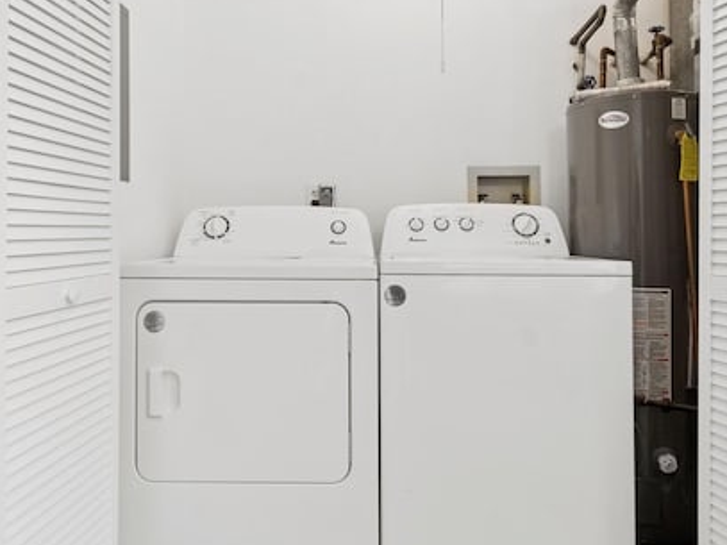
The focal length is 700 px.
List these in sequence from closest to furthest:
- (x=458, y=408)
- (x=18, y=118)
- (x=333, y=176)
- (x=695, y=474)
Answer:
(x=18, y=118)
(x=458, y=408)
(x=695, y=474)
(x=333, y=176)

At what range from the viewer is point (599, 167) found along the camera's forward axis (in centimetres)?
221

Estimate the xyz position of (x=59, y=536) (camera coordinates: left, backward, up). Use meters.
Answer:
(0.61, -1.42, -0.53)

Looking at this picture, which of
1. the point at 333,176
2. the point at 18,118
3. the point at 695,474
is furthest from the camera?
the point at 333,176

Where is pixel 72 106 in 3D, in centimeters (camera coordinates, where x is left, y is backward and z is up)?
(62, -149, 36)

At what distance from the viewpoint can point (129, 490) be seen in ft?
6.12

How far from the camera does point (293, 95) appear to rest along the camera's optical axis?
8.54 feet

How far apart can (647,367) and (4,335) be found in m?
1.76

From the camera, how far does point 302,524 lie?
6.09 ft

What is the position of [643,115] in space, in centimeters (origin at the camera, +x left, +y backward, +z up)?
(-86, -212, 48)

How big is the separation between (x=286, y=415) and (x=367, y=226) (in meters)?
0.74

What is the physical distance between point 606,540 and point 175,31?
2.15 metres

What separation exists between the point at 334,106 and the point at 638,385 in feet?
4.72

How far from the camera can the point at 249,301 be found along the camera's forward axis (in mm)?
1851

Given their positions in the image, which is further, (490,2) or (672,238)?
(490,2)

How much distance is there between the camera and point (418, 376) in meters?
1.84

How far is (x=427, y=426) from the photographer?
1838 millimetres

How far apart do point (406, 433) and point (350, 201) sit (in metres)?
1.05

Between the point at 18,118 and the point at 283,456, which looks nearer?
the point at 18,118

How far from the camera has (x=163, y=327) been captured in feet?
6.11

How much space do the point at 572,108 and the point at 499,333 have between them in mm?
929

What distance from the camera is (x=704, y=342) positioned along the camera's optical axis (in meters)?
1.62

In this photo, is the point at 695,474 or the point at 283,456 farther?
the point at 695,474
